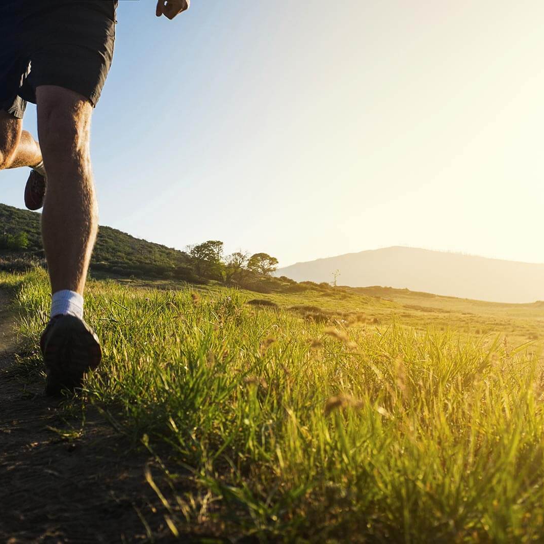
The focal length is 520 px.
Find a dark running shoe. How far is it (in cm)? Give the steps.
Pixel: (68, 353)
Edges: (59, 394), (74, 315)
Apparent span = sqrt((74 - 59)^2 + (394 - 315)^2) = 80 px
Actual span ≈ 14.5 cm
Distance = focal length * actual span / apparent span = 520 * 14.5 / 80 = 94.2 cm
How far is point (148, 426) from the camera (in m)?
0.766
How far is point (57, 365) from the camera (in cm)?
95.8
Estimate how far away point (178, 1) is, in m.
1.369
